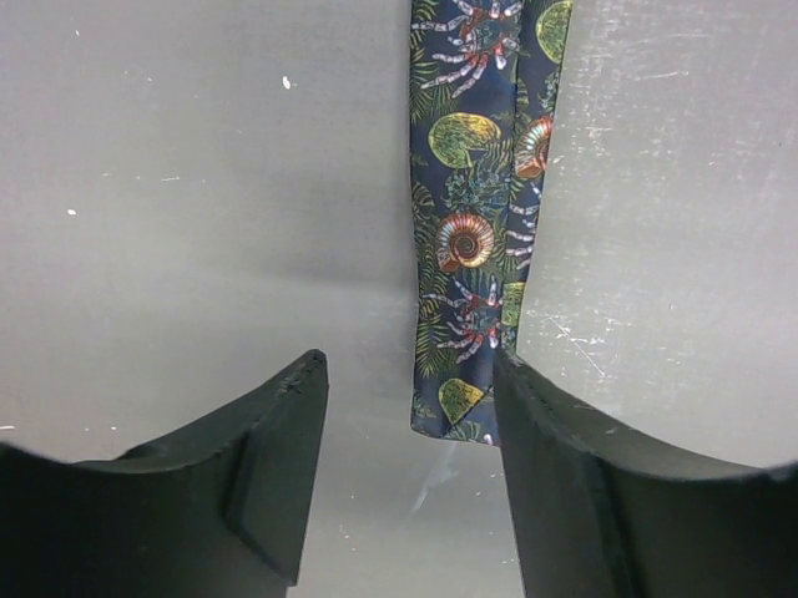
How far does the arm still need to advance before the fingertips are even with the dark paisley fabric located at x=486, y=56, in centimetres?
around 7.4 centimetres
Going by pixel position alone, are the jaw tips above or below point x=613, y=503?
above
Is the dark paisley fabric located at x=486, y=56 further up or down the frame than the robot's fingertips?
up
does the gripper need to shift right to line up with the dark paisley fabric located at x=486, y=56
yep
